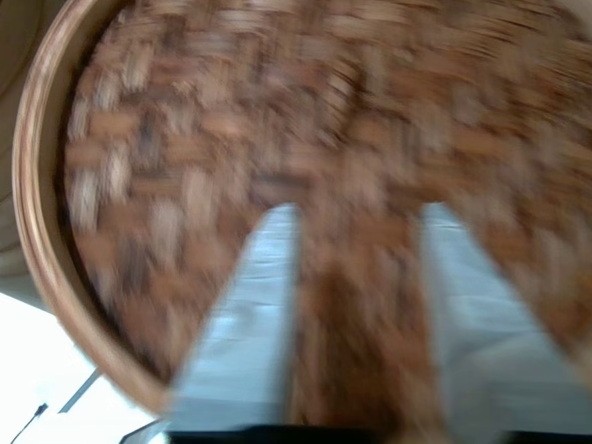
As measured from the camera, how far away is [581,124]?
0.165 metres

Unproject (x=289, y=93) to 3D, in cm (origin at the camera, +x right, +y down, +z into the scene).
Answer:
(-0.2, -5.3, 17.9)

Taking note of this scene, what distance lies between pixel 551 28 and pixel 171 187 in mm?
178

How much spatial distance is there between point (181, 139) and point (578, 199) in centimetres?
15.8

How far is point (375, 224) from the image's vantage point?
0.525ft

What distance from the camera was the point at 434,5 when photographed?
188 mm

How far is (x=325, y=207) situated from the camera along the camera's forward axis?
6.45 inches

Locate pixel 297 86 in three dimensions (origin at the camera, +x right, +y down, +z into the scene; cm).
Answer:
(0.1, -5.7, 18.0)

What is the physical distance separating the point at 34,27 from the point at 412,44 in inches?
10.70

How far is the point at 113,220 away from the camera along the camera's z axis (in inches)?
6.91

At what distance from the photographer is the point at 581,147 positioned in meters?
0.162

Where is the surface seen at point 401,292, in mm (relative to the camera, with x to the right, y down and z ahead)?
(38, 26, 153)

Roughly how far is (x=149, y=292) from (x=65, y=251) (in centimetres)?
3.9

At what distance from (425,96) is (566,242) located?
78 mm

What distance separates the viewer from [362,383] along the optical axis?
0.148 meters

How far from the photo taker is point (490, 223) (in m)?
0.157

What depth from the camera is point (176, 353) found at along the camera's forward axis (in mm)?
159

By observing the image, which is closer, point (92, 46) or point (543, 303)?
point (543, 303)
